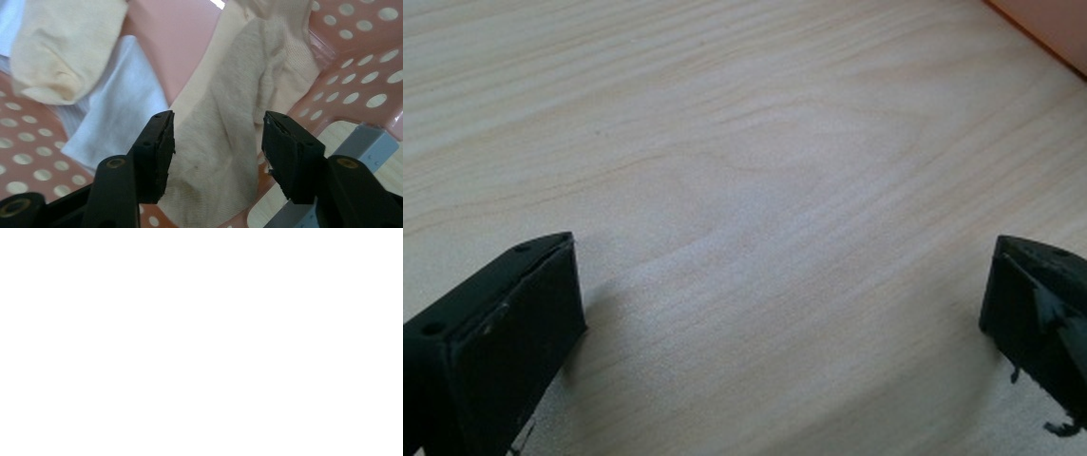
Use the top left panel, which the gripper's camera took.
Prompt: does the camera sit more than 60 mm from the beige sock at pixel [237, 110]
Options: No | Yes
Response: Yes

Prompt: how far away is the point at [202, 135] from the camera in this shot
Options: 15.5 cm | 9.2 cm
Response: 15.5 cm

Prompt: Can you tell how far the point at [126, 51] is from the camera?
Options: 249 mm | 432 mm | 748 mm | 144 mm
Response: 144 mm

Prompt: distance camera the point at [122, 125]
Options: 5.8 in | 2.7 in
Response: 5.8 in

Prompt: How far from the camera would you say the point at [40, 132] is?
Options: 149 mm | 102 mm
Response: 149 mm

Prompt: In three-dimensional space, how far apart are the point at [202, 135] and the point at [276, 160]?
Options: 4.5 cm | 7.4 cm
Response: 7.4 cm

